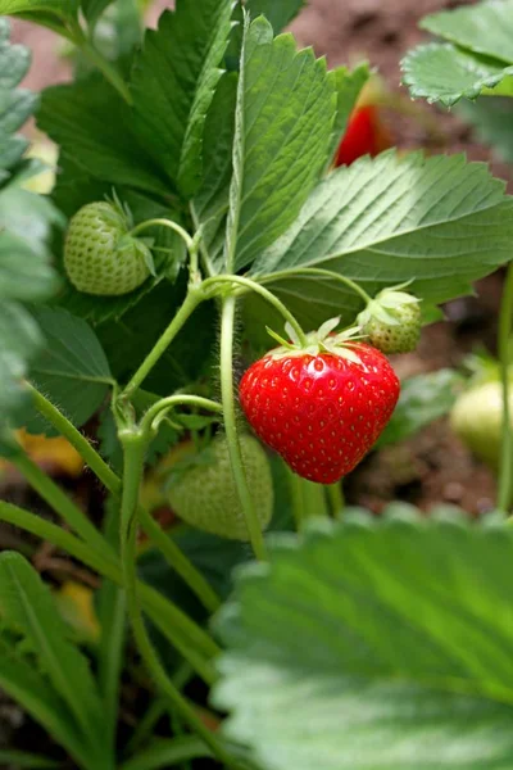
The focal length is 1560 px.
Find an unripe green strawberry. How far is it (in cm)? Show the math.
Pixel: (221, 492)
Endpoints: (176, 512), (269, 467)
Apparent size = sqrt((269 - 176)**2 + (512 - 467)**2) = 103 px
Actual size ~ 2.4 cm
Distance = focal length * actual size / apparent size = 1560 * 2.4 / 103 = 36.3 cm
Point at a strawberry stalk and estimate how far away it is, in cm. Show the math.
Pixel: (234, 427)
Endpoints: (223, 299), (259, 558)
Apparent size = sqrt((259 - 223)**2 + (558 - 299)**2) = 261 px
Actual size ~ 5.2 cm
Distance = focal length * actual size / apparent size = 1560 * 5.2 / 261 = 31.1 cm
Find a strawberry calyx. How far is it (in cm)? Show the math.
Pixel: (318, 342)
Endpoints: (268, 353), (362, 338)
Apparent size = sqrt((362 - 268)**2 + (353 - 338)**2) = 95 px
Actual size ~ 2.0 cm
Distance = focal length * actual size / apparent size = 1560 * 2.0 / 95 = 32.8 cm
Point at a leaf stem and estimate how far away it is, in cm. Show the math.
Pixel: (131, 589)
Endpoints: (121, 435), (228, 766)
Apparent size = sqrt((228 - 121)**2 + (766 - 435)**2) = 348 px
Actual size ~ 7.1 cm
Distance = focal length * actual size / apparent size = 1560 * 7.1 / 348 = 31.8 cm
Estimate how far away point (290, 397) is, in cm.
31.0
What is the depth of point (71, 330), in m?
0.335
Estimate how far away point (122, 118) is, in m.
0.375
